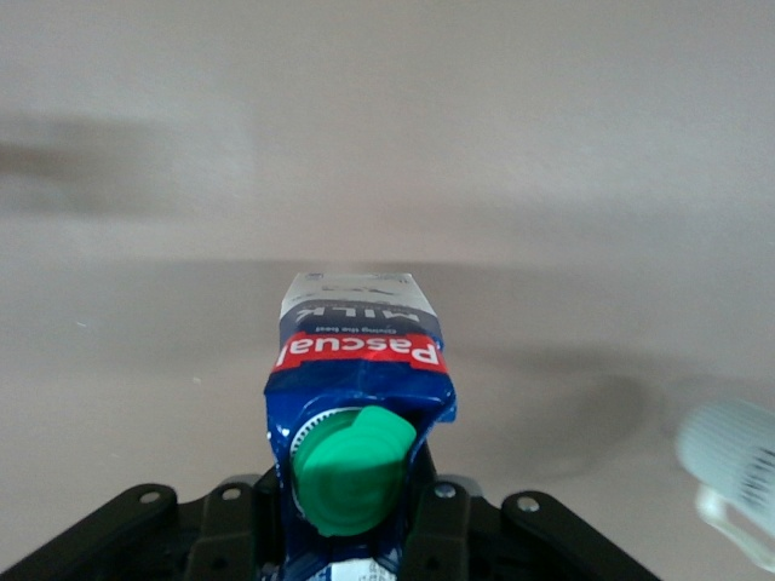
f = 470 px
Operator: Looking at the picture, what's the actual width of the smooth green plastic cap at pixel column 348, row 460? (Unit: centimeters) Return JSON.
Robot: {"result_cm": 3}
Operator: Estimate depth: the smooth green plastic cap at pixel column 348, row 460. (Unit: centimeters) Return JSON.
Robot: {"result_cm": 11}
